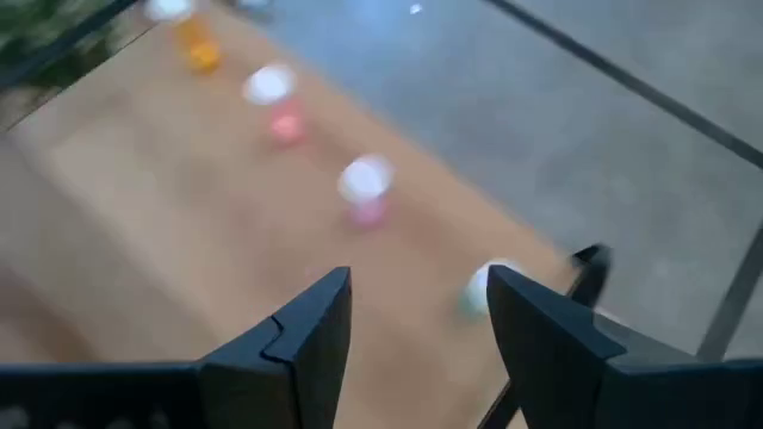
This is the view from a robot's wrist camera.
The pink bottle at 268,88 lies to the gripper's left.
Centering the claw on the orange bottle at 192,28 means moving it one hundred fifty-eight millimetres to the left and eighty-six millimetres up.
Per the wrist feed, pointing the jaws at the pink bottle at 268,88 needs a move up.
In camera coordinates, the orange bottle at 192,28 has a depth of two hundred eighty-six millimetres.
